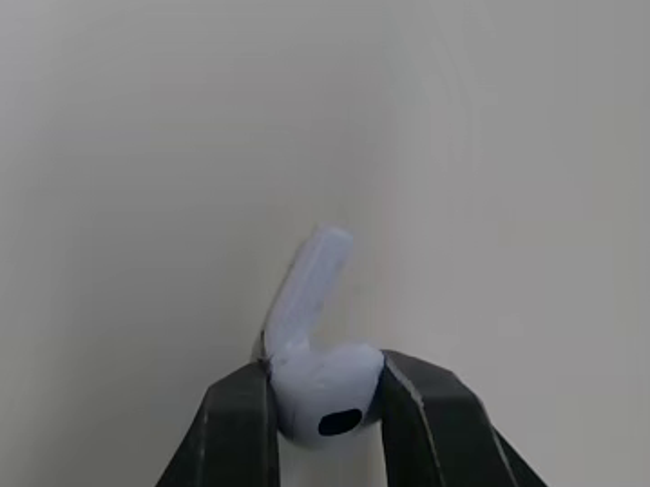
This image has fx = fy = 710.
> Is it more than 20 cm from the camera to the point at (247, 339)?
No
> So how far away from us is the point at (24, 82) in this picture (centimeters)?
9.0 cm
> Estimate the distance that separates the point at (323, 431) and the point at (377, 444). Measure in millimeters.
11 mm
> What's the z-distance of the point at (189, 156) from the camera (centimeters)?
9.6 cm
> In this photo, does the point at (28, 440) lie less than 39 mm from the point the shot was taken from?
No
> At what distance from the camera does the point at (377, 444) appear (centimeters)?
10.1 cm
